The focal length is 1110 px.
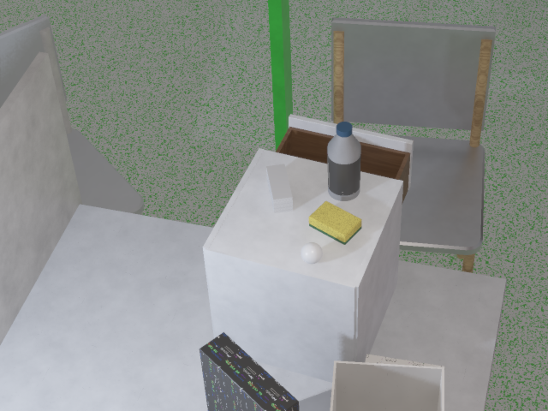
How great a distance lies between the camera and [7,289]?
230.1cm

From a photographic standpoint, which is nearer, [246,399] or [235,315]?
[246,399]

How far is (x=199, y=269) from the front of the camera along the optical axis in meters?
2.441

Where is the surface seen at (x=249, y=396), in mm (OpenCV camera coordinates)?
(-41, 318, 1847)

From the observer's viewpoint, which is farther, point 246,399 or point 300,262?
point 300,262

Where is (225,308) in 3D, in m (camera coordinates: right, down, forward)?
(-0.094, 0.201, 2.171)

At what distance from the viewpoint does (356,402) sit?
2119 millimetres

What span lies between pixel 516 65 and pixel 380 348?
208.7 cm

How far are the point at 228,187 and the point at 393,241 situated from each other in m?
1.510

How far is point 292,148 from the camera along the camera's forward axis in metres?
2.391

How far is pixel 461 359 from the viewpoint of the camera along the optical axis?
224.2 centimetres

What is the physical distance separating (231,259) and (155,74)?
7.125ft

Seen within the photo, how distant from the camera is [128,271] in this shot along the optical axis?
2.446 meters

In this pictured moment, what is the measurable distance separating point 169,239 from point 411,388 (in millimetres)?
711

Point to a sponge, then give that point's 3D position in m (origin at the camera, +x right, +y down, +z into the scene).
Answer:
[335, 223], at (0.114, 0.033, 2.065)

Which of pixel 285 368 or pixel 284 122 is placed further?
pixel 284 122

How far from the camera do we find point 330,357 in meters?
2.157

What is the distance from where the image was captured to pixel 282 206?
211.6cm
